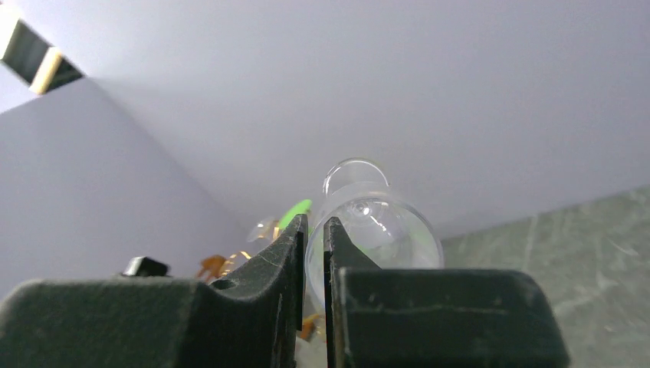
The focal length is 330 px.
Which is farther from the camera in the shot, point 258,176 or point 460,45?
point 258,176

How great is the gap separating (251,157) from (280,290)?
85.8 cm

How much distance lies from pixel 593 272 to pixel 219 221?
0.94 m

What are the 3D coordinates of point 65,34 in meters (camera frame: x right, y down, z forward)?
(-0.701, -0.392, 0.869)

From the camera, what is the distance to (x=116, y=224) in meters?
0.84

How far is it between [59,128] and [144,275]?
653mm

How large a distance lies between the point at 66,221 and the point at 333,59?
712mm

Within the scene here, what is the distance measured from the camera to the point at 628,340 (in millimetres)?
438

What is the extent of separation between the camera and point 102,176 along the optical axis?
851mm

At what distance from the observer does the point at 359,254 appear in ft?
0.32

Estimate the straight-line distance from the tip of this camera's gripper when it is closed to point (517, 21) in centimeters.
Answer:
54.2

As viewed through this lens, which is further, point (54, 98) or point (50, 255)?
point (54, 98)

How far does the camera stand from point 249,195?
100.1 centimetres

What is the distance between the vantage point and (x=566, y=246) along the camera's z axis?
59.7 centimetres

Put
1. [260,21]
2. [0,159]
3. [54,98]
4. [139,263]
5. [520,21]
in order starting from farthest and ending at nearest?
[54,98] → [0,159] → [260,21] → [520,21] → [139,263]

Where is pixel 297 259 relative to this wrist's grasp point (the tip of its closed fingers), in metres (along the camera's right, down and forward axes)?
(-0.005, 0.006, -0.042)

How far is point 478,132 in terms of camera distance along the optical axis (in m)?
0.64

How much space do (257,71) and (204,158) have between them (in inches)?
14.26

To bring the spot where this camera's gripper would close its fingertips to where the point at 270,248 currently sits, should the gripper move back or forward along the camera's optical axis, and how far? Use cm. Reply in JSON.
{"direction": "back", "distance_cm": 4.6}

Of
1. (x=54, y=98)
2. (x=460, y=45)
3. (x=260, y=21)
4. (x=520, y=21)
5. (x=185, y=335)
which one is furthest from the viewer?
(x=54, y=98)

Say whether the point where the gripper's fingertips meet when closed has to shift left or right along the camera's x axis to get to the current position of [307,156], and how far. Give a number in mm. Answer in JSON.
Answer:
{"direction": "left", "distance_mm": 52}

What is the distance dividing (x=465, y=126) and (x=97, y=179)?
88.5cm

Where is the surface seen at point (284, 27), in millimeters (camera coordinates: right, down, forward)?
(-91, -303, 651)

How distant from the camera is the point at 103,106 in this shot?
91.3cm

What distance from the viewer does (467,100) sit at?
0.61 m

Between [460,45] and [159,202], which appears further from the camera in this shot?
[159,202]

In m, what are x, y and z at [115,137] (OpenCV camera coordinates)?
(-0.594, -0.124, 0.908)
